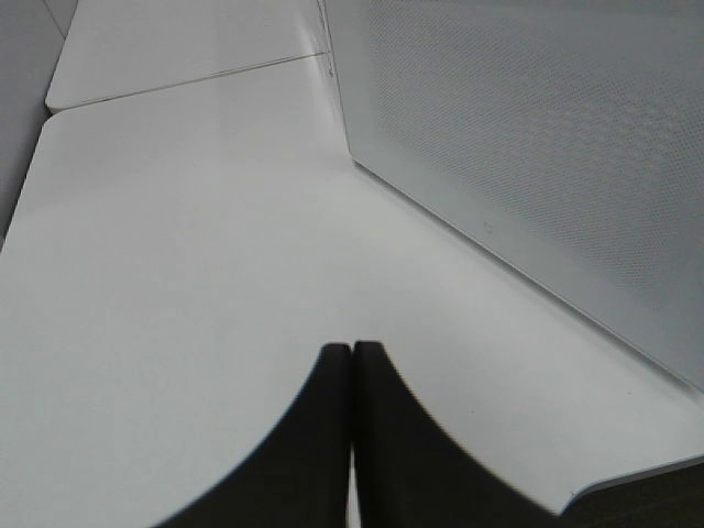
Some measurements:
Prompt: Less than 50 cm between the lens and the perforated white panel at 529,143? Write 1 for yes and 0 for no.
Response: 1

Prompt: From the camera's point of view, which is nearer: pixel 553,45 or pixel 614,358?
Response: Pixel 553,45

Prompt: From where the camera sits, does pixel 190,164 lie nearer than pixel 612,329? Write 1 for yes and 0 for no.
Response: 0

